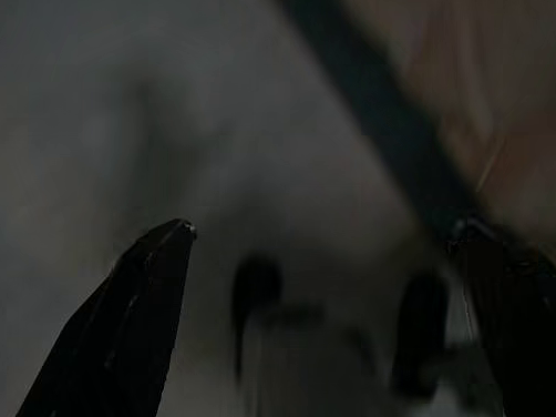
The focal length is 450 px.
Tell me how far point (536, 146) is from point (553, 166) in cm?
2.1

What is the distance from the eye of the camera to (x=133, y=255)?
0.287 feet

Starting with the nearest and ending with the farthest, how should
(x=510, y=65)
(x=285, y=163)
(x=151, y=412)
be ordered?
(x=151, y=412), (x=510, y=65), (x=285, y=163)

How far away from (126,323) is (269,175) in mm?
541

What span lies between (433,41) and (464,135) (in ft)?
0.319

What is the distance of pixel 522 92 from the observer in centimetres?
33.9

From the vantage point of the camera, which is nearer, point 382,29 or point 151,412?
point 151,412

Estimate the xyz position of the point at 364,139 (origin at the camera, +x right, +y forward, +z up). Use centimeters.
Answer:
(12.4, 63.4, 9.9)

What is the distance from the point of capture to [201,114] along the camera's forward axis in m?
0.608

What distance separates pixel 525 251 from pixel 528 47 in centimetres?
28.2

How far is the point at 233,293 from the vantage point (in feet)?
1.966

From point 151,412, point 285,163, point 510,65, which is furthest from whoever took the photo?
point 285,163

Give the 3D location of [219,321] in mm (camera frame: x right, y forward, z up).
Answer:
(-74, 593, -144)

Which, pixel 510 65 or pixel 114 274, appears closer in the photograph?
pixel 114 274

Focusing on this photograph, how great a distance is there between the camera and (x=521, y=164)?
38.5cm

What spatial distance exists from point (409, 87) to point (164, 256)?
1.382ft

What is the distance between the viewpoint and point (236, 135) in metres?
0.610

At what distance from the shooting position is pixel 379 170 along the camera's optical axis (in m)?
0.638

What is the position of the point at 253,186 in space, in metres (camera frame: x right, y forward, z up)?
(-0.033, 0.609, 0.030)

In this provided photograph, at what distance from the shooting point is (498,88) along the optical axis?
13.94 inches

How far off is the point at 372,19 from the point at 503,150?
180 mm

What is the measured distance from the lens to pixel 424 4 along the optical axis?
368 millimetres

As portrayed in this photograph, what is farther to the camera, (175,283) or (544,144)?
(544,144)
